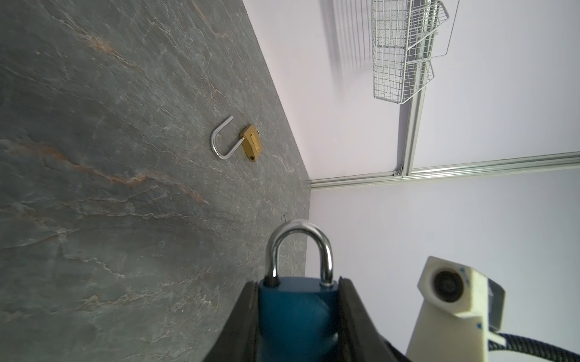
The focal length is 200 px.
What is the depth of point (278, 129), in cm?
57.7
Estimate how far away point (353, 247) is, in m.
0.747
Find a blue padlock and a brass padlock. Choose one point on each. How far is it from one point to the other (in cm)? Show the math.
Blue padlock: at (299, 314), depth: about 8.1 cm
Brass padlock: at (250, 134), depth: about 39.0 cm
Difference across the image: about 15.3 cm
Depth difference = 39.0 - 8.1 = 30.9 cm
Distance = sqrt(difference across the image^2 + depth difference^2) = sqrt(15.3^2 + 30.9^2) = 34.5 cm
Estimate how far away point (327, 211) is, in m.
0.856
